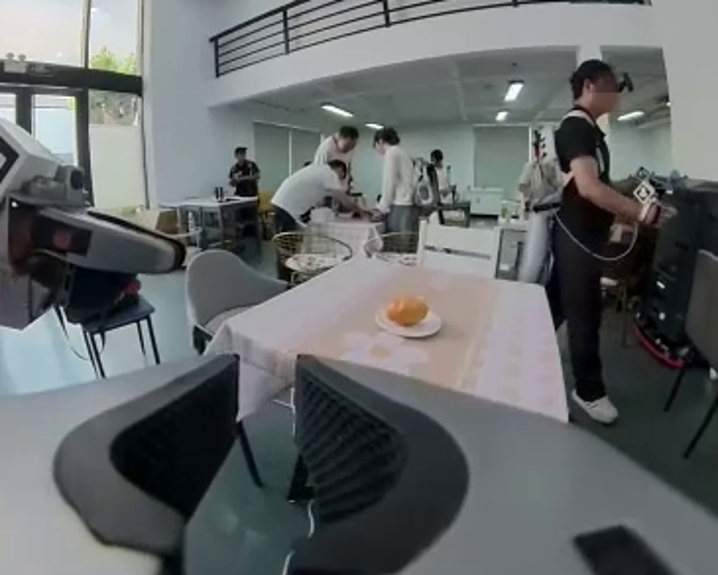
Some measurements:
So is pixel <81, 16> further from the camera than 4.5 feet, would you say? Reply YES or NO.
YES
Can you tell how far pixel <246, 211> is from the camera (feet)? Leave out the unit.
13.2
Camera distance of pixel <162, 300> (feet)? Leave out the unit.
8.0
